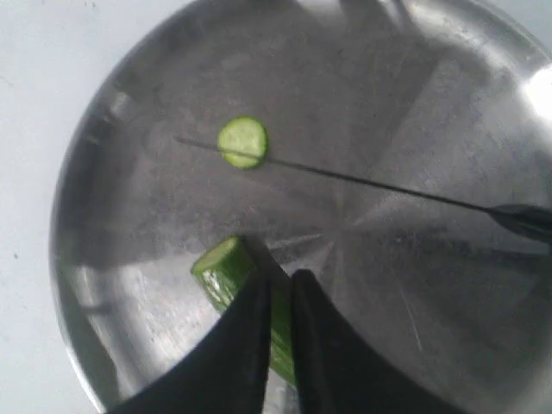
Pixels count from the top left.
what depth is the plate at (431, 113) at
about 20.7 cm
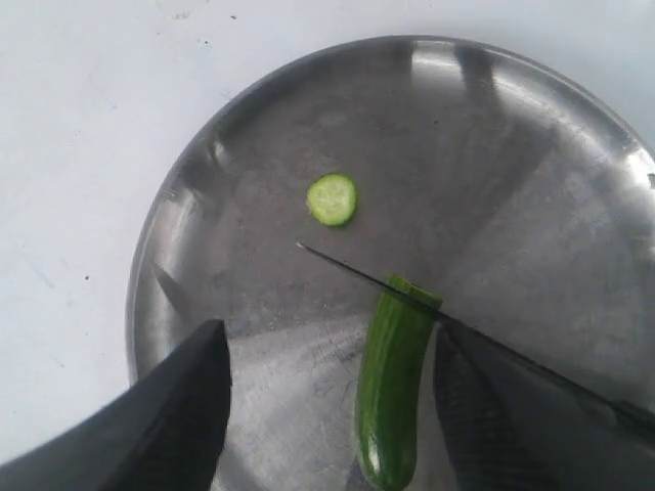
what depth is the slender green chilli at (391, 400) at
about 19.6 cm
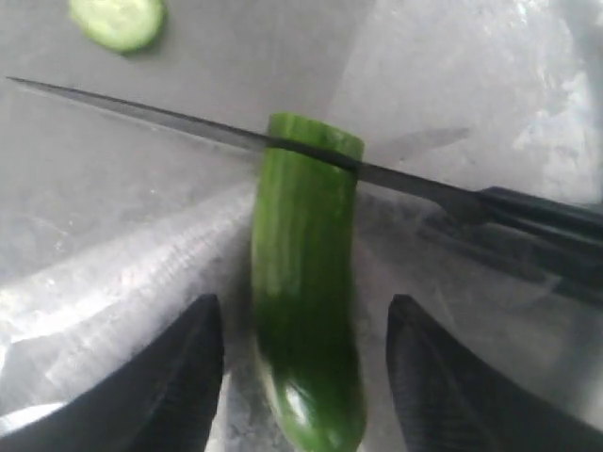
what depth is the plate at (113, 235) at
about 11.9 cm
